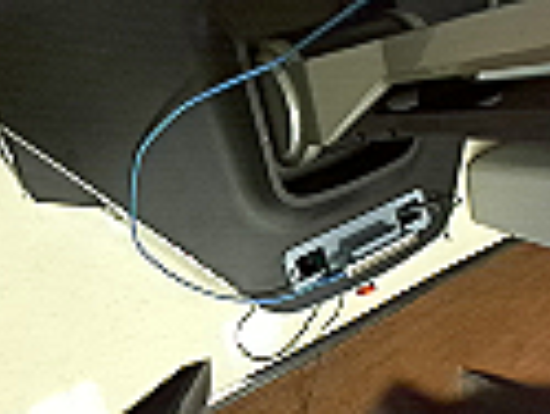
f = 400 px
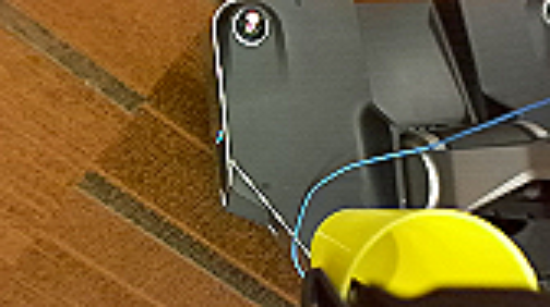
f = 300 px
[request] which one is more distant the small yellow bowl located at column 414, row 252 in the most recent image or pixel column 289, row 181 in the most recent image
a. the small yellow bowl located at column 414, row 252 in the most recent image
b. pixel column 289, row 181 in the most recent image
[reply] b. pixel column 289, row 181 in the most recent image
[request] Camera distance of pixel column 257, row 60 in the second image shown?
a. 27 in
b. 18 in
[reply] b. 18 in
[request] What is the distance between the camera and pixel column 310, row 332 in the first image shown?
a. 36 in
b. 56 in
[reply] a. 36 in
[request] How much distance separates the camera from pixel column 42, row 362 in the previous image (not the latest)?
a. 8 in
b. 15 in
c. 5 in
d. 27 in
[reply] d. 27 in
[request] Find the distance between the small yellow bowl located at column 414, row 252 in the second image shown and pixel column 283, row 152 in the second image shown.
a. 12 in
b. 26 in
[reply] a. 12 in
